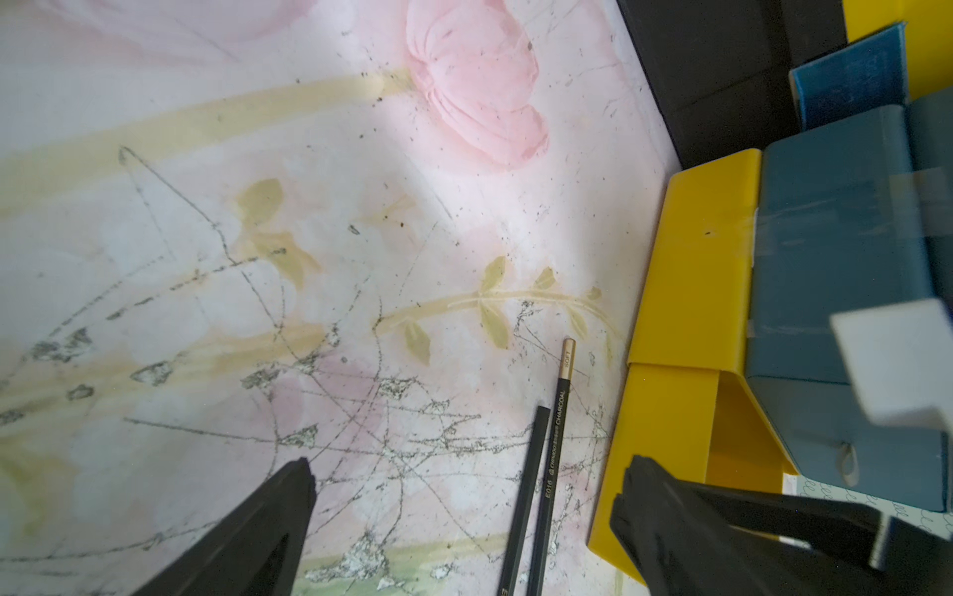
TCP to the yellow lowest drawer at column 693, row 420 along tool axis: 9.2 centimeters.
the yellow lowest drawer at column 693, row 420 left-right relation to gripper: Right.
